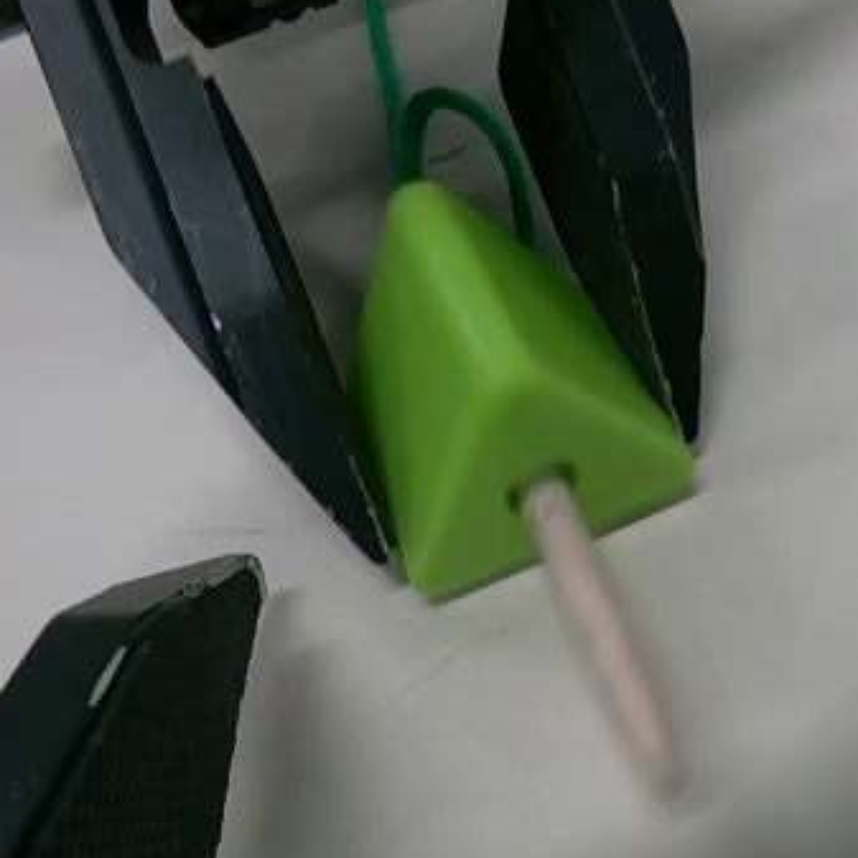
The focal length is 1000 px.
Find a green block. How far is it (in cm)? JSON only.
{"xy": [495, 383], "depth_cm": 9.1}
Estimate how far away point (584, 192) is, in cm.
11.2
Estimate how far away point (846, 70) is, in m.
0.14
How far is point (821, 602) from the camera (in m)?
0.11
